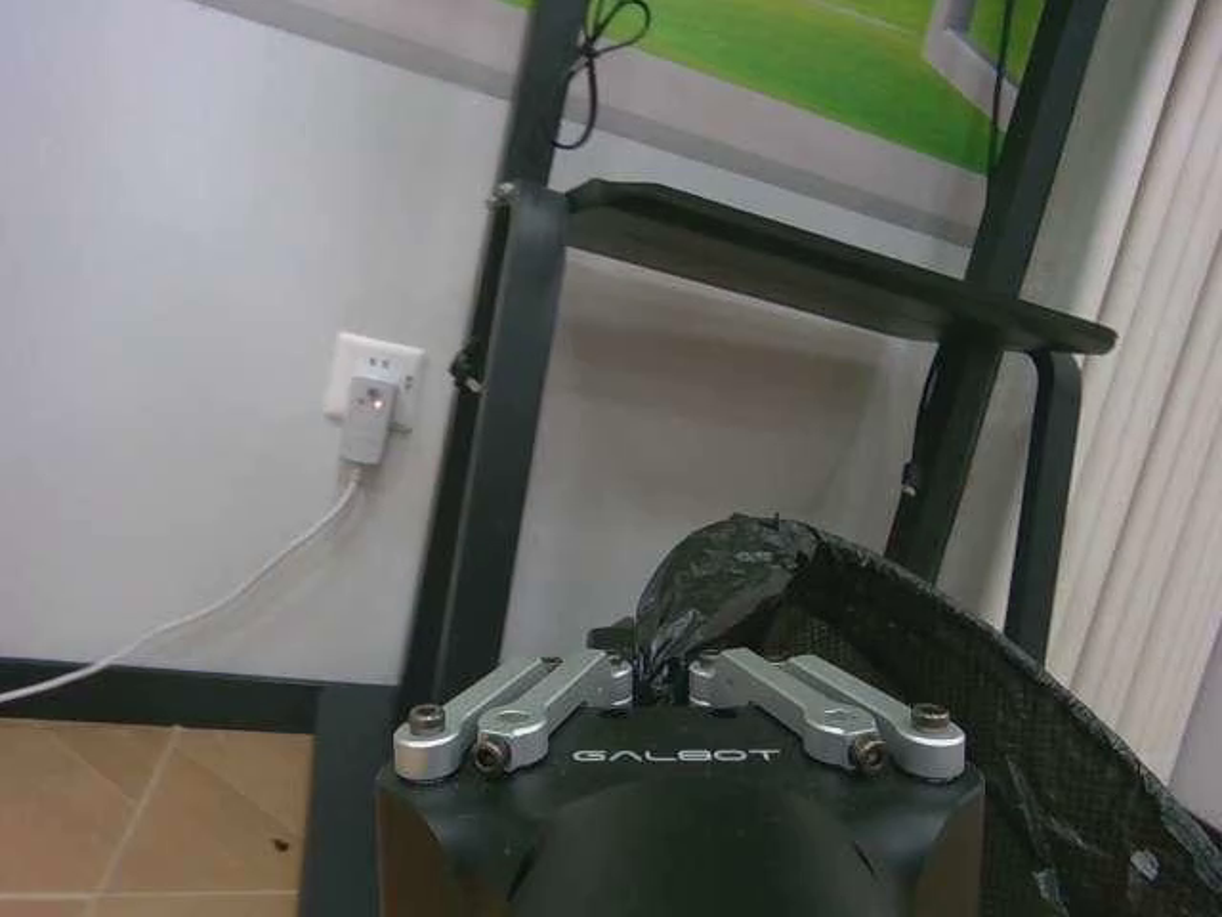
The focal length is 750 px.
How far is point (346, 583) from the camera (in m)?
0.80
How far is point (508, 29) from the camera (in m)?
0.73
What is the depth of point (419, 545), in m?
0.82
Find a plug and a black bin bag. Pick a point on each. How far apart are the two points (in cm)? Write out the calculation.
Plug: at (371, 396), depth ≈ 73.5 cm
Black bin bag: at (1089, 839), depth ≈ 26.3 cm
Offset in the image plane ≈ 45.2 cm
Depth offset = 73.5 - 26.3 = 47.2 cm
Straight-line distance = √(offset in the image plane² + depth offset²) = √(45.2² + 47.2²) = 65.4 cm
